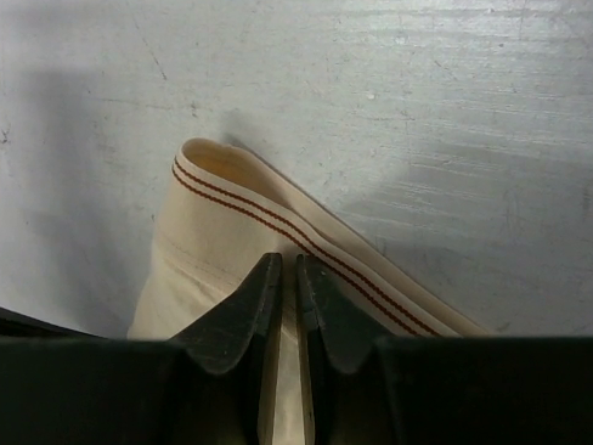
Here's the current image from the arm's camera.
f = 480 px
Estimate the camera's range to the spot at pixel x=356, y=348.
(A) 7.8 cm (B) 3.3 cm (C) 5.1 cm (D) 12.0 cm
A
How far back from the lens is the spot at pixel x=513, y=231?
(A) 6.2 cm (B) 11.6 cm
B
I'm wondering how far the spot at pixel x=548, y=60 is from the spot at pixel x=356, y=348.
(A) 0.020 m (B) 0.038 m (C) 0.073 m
C
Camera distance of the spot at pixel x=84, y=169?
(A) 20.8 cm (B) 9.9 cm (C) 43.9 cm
A
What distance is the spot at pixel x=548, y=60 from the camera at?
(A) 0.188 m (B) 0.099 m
B
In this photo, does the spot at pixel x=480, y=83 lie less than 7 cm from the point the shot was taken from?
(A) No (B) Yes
A
